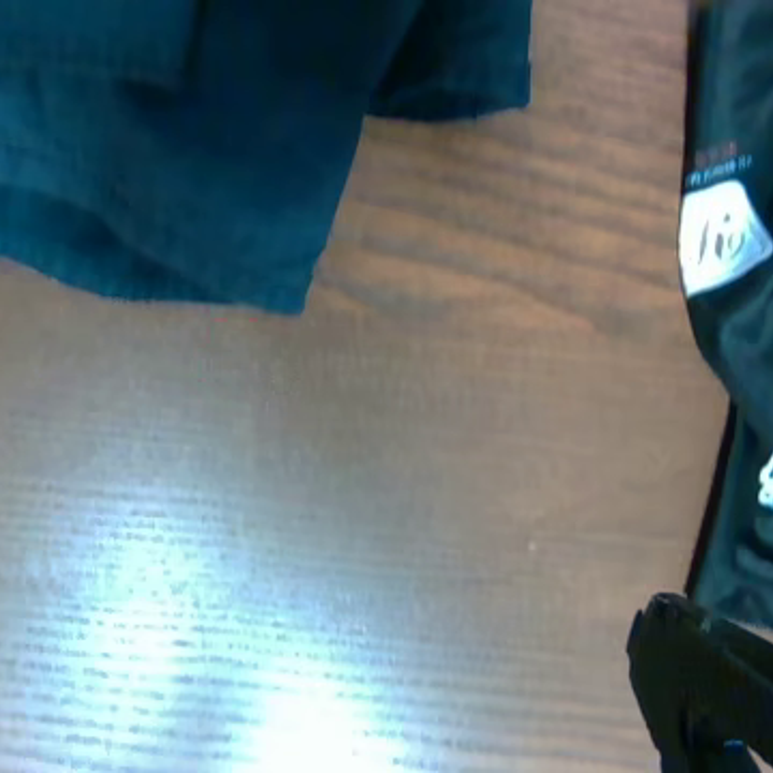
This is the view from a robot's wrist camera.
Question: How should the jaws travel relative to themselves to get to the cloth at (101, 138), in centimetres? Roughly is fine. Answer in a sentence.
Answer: The end effector reaches the cloth at (101, 138) with its fingertips after moving 6 cm to the left, 5 cm up and 15 cm forward.

